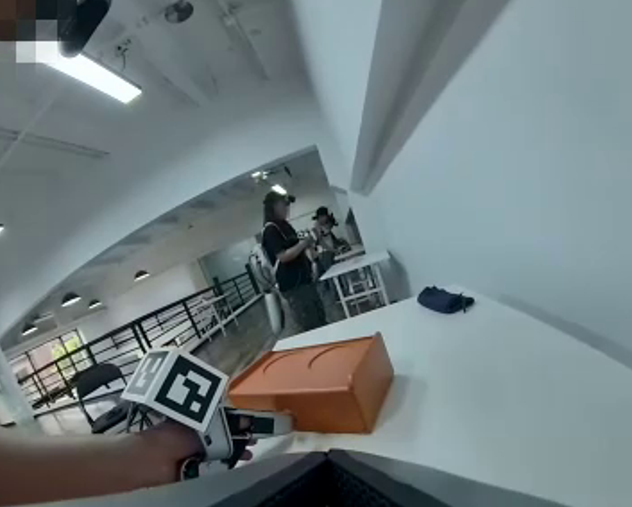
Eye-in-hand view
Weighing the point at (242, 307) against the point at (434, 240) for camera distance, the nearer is the point at (434, 240).
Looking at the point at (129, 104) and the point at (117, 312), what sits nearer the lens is the point at (129, 104).
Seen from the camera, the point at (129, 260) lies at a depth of 435 cm.
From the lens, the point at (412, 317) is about 64 cm away.
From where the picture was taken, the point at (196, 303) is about 431 cm away.
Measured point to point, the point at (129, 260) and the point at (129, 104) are 264 cm apart.
